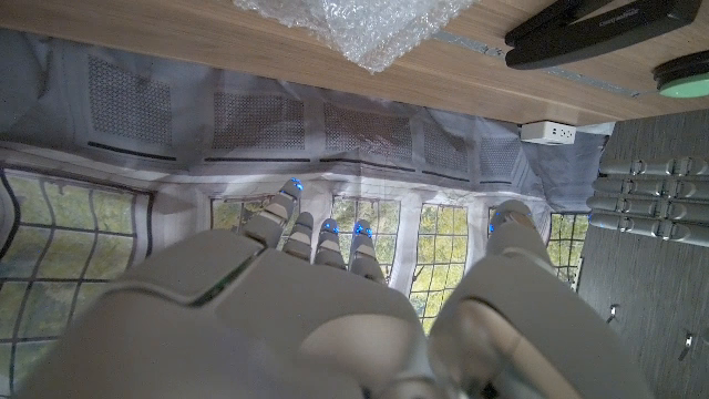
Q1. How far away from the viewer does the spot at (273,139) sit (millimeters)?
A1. Its depth is about 472 mm.

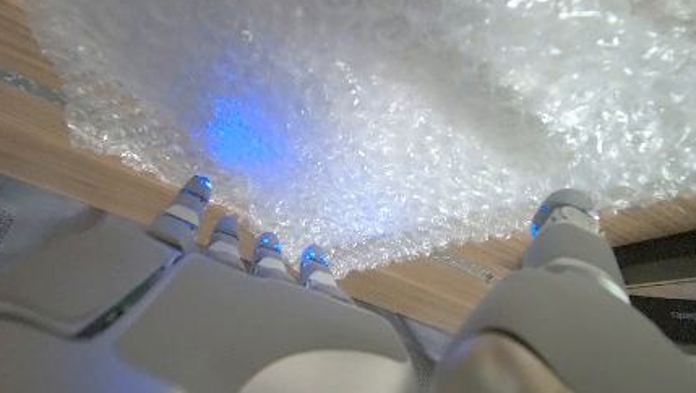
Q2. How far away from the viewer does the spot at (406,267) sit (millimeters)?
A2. Its depth is about 367 mm.

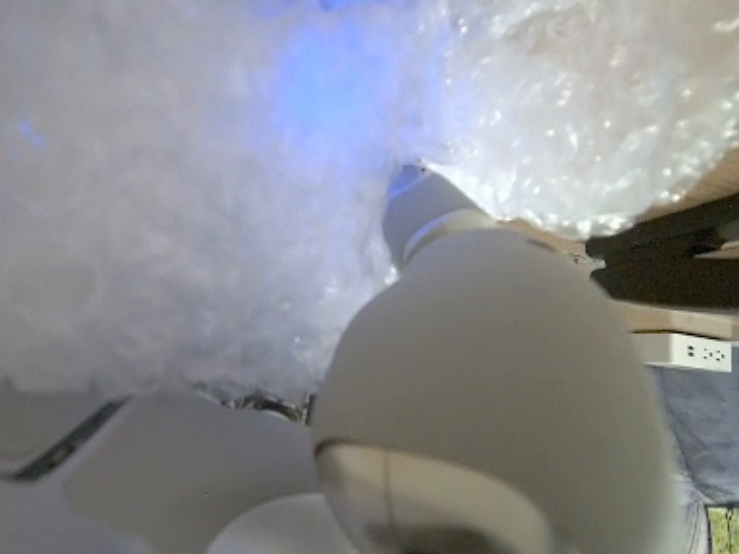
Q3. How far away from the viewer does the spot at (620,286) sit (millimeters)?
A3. Its depth is about 292 mm.

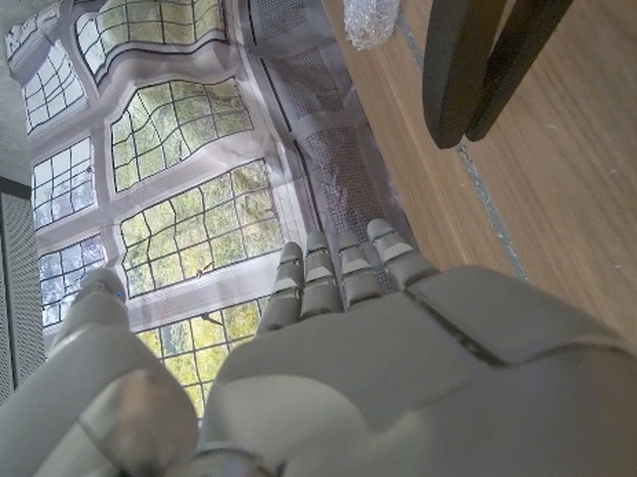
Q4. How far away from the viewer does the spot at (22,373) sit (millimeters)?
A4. Its depth is about 1021 mm.

